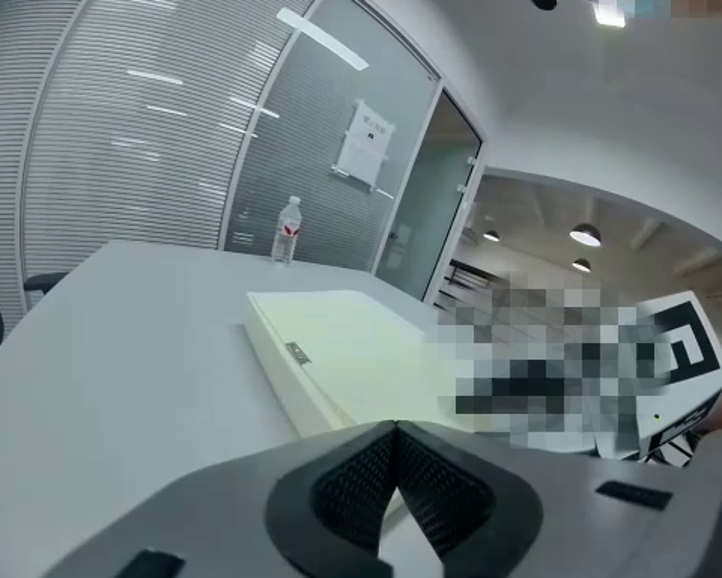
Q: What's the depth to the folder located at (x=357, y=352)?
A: Approx. 0.25 m
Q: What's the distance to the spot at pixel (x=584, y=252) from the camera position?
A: Approx. 3.25 m
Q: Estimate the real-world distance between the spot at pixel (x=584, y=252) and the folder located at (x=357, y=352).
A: Approx. 5.40 m
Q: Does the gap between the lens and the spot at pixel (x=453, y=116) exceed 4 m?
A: No
